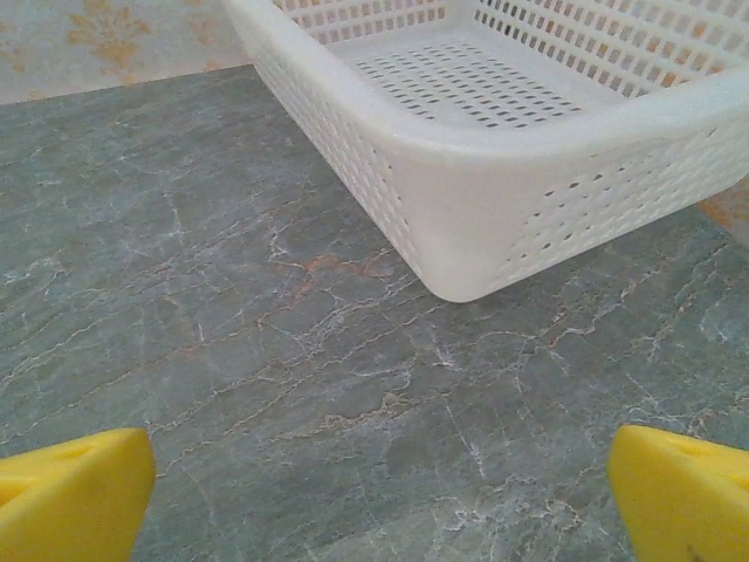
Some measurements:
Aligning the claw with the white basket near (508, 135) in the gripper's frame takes 0.028 m to the right and 0.057 m up.
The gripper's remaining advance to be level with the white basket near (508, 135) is 0.036 m.
